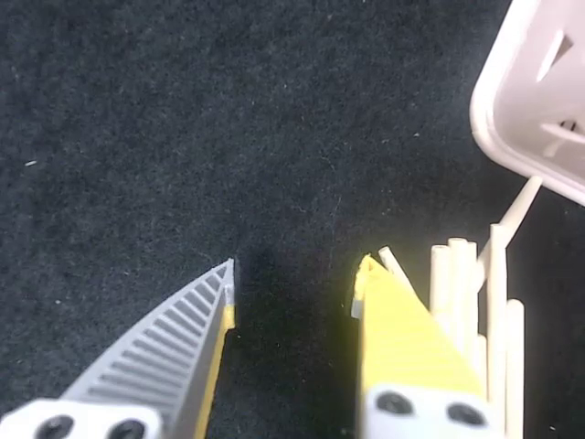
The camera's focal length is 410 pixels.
In the real scene, the spot at pixel 527,169 and the spot at pixel 529,83 are separated by 28 millimetres, point to point.
The estimated depth of the spot at pixel 529,83 from the camera is 125 millimetres.
In this image, the depth of the spot at pixel 567,219 is roughly 145 millimetres.
